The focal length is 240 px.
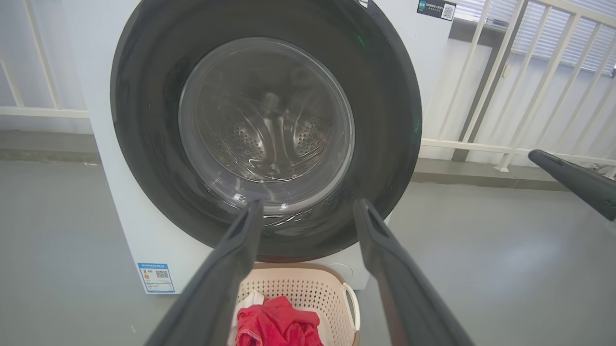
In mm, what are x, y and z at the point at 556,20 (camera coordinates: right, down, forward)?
(1360, -814, 1182)

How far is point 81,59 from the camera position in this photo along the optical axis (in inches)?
12.73

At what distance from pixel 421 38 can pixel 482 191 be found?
1292 millimetres

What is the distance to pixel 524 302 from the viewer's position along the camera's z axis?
2.211ft

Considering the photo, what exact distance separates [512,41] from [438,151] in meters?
0.735

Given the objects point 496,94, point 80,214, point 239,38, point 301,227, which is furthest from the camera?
point 496,94

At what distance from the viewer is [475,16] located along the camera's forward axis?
46.37 inches

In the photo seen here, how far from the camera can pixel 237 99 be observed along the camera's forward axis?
1.366 ft

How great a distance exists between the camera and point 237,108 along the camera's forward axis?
427 mm

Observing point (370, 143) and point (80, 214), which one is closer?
point (370, 143)

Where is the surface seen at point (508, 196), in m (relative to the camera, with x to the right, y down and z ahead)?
(1.129, 0.164, 1.286)

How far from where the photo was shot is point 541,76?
131.2cm

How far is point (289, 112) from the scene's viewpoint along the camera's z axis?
43.6 centimetres

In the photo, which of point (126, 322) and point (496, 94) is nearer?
point (126, 322)

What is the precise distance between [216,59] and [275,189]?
26.5 centimetres

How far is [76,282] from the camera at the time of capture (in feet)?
1.912

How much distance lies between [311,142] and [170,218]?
0.299 meters

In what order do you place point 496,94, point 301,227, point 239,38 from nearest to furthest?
point 239,38, point 301,227, point 496,94

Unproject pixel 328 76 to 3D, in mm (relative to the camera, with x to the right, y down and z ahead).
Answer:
(31, -146, 371)

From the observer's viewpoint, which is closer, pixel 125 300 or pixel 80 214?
pixel 125 300

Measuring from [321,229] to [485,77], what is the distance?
1.487 meters

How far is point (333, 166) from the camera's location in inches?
17.85

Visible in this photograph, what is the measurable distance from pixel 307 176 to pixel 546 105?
177.1cm
